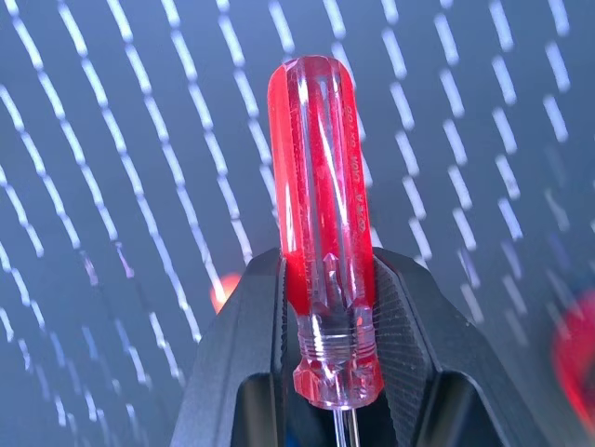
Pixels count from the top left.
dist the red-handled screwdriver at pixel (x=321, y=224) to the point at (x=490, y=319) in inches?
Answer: approx 4.6 inches
